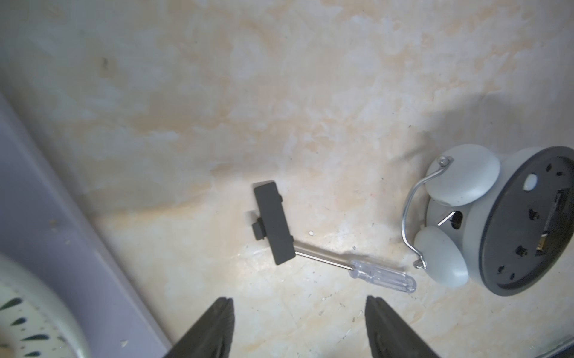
Where's the lilac tray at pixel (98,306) relative to you, gripper frame, all three ways? Measure in centimetres. Format: JSON Use signs: + is right and down and forward. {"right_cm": -12.2, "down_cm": 3.2, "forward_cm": 1.9}
